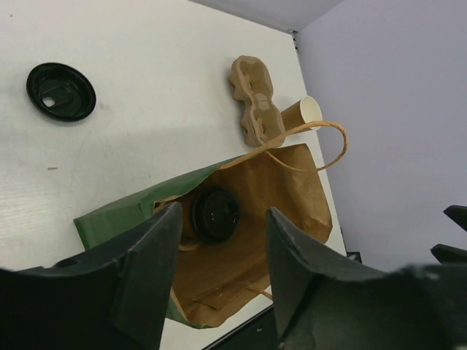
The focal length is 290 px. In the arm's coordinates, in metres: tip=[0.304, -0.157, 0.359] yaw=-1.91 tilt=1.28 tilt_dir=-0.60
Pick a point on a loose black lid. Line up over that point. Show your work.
Loose black lid: pixel (62, 90)
Going straight down, the gripper lands at: (72, 243)
Error right in the image ≈ -0.053 m
Error up in the image ≈ 0.221 m
Image right, in the arm's axes = (cos(yaw), sin(yaw)) = (cos(-1.91), sin(-1.91)) = (-0.333, -0.943)
Image up, in the arm's axes = (-sin(yaw), cos(yaw)) = (0.943, -0.333)
Move = error right * image right + error up * image up = -0.053 * (-0.333, -0.943) + 0.221 * (0.943, -0.333) = (0.226, -0.024) m
Goal = tip + move = (0.304, -0.157) + (0.226, -0.024) = (0.530, -0.181) m
Distance to move = sqrt(0.226^2 + (-0.024)^2) = 0.227 m
Lined up to begin with (within 0.02 m)? 0.227 >= 0.02, so no
